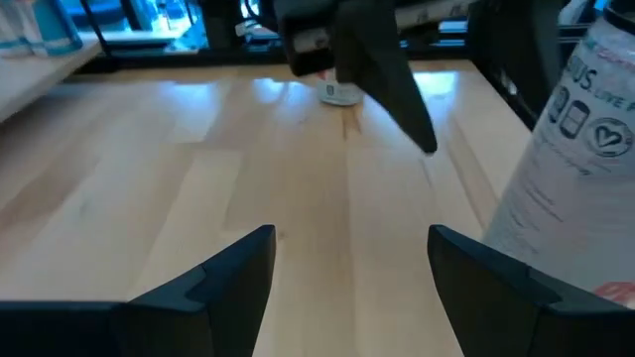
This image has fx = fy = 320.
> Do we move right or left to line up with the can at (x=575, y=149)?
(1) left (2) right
2
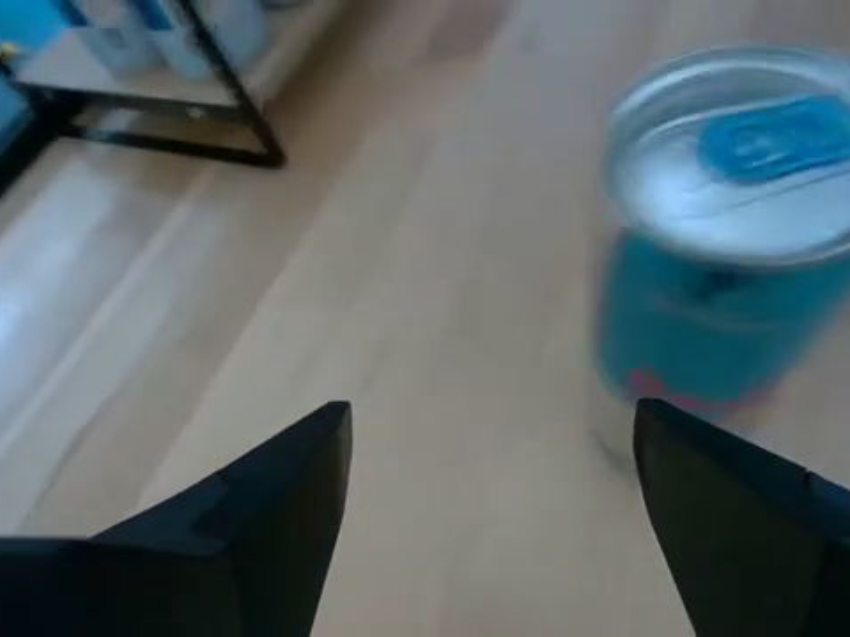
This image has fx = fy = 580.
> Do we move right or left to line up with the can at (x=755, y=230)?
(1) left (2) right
2
